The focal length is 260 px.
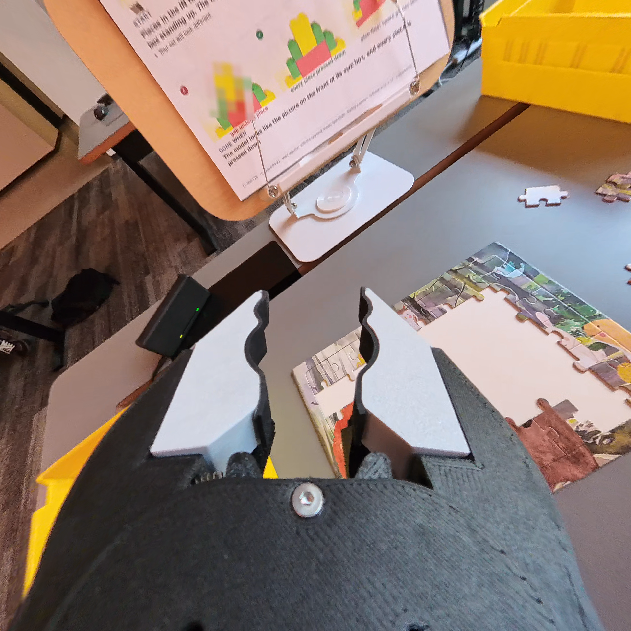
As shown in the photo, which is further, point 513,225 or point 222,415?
point 513,225

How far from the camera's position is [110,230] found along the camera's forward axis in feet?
8.247

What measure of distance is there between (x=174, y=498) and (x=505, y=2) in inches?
25.75

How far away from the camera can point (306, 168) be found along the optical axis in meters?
0.295

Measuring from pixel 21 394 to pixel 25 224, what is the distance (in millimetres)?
3137

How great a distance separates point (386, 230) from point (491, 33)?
313mm

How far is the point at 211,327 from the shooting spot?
0.434 m

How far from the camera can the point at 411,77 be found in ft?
0.957

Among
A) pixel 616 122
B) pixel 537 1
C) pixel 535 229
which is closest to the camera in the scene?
pixel 535 229

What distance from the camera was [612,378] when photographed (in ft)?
0.745

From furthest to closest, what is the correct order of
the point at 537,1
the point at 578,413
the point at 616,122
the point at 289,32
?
1. the point at 537,1
2. the point at 616,122
3. the point at 289,32
4. the point at 578,413

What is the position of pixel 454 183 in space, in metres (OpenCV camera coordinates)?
(0.202, -0.192, 0.387)

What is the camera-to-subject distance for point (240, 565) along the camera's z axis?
4.3 centimetres

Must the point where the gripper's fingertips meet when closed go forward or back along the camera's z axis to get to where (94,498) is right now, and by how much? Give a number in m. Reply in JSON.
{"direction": "back", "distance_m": 0.099}

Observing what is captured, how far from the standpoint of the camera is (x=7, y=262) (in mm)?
3128

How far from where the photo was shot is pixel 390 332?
0.100 metres

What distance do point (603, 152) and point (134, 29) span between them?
1.691ft

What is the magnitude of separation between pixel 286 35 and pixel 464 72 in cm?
44.1

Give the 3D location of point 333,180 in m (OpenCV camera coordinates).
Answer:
(0.033, -0.247, 0.483)

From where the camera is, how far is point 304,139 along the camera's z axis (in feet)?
0.954

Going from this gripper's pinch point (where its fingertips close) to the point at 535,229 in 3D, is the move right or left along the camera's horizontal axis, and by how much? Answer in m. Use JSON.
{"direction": "right", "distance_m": 0.259}

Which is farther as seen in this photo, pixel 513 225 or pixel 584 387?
pixel 513 225

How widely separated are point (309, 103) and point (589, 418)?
1.290 feet

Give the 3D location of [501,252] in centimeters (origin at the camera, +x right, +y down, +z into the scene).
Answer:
(21.9, -7.4, 31.3)

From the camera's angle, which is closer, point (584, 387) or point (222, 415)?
point (222, 415)

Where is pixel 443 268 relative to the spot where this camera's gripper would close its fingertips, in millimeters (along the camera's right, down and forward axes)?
(161, -45, 179)

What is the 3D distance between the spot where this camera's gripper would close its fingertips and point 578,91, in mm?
486
